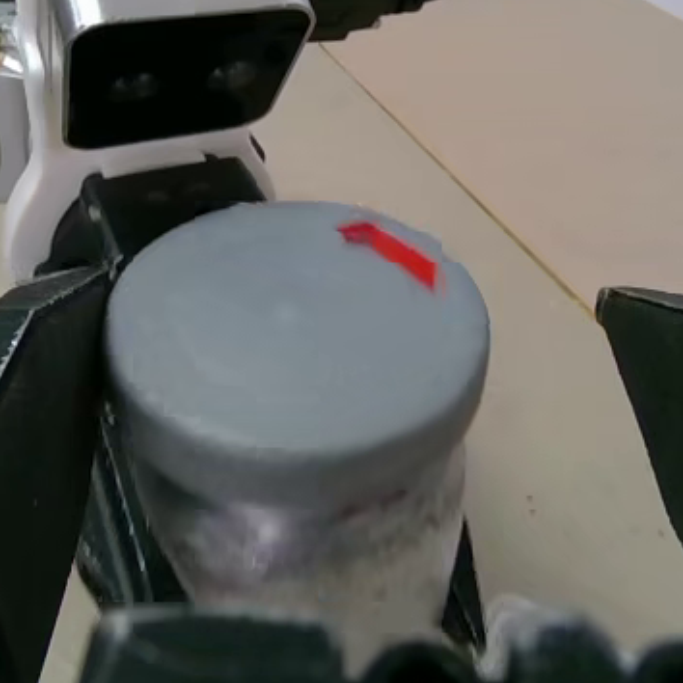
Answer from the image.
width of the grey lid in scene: 4.4 centimetres
